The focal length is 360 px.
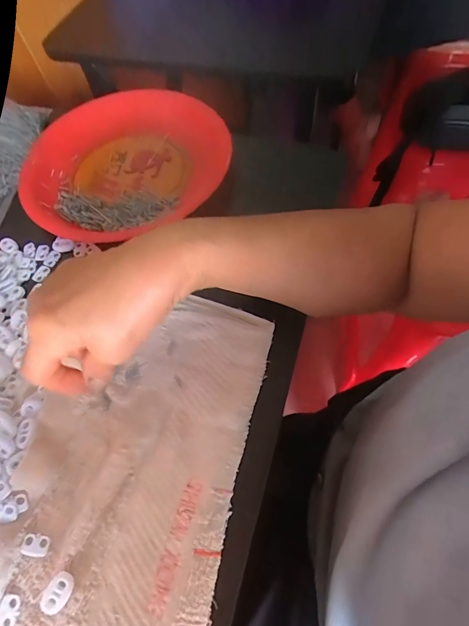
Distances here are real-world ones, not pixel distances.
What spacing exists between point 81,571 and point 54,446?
0.278 feet

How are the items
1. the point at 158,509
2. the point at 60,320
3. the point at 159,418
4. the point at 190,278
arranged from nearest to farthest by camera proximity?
the point at 60,320
the point at 190,278
the point at 158,509
the point at 159,418

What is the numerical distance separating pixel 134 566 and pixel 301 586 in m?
0.237

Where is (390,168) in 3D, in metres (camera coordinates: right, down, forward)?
(0.354, -0.327, 0.825)

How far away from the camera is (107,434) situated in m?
0.279

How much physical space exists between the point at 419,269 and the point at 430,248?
18 mm

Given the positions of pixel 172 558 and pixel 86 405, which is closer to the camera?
pixel 172 558

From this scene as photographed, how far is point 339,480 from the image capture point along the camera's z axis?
0.361m

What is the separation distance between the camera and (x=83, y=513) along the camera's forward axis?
0.248 meters

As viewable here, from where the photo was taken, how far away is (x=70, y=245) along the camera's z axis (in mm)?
372

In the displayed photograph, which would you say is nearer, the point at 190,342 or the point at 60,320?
the point at 60,320

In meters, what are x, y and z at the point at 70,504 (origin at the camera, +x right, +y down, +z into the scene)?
(-0.118, 0.137, 0.261)

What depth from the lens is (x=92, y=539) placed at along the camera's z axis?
247 mm

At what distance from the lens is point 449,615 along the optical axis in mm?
176

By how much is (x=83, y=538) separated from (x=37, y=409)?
0.100m

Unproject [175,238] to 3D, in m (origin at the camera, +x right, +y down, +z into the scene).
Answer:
(-0.037, -0.046, 0.226)

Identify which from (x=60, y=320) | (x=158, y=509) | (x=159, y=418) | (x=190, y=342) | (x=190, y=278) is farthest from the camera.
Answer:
(x=190, y=342)

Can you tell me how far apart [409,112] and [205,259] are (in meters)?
0.753

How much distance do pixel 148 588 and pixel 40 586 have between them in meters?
0.072

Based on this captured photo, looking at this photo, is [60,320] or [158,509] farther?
[158,509]

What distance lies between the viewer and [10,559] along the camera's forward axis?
0.241 metres

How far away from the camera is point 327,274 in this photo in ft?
0.884

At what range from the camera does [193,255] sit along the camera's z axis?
0.725ft
